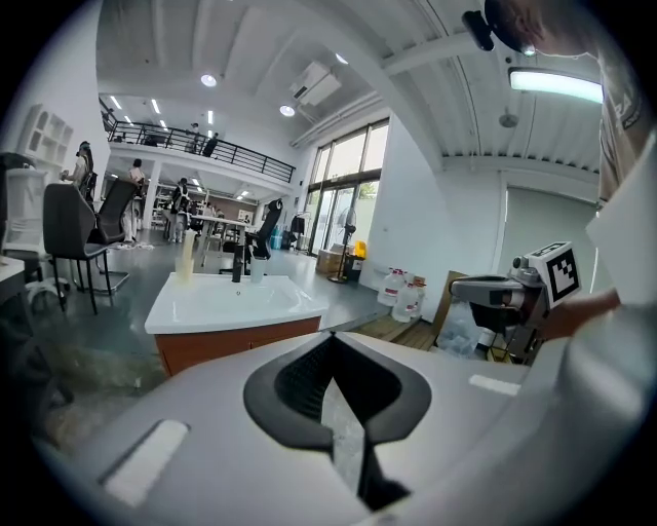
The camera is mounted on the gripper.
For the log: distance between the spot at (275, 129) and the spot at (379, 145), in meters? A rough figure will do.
4.3 m

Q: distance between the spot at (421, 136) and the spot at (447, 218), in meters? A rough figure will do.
1.3 m

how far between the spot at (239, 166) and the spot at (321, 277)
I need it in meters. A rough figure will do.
5.0 m

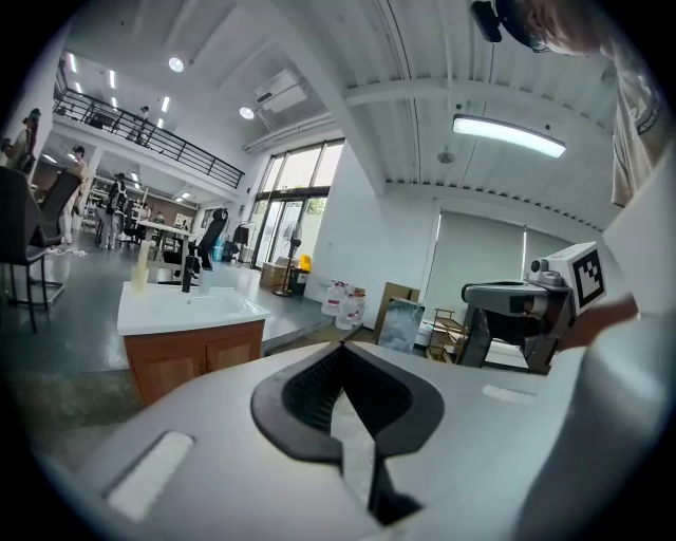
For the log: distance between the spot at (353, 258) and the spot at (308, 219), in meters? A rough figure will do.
1.8 m

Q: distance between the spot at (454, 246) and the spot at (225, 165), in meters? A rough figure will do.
7.4 m

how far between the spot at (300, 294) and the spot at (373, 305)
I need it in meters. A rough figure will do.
1.5 m

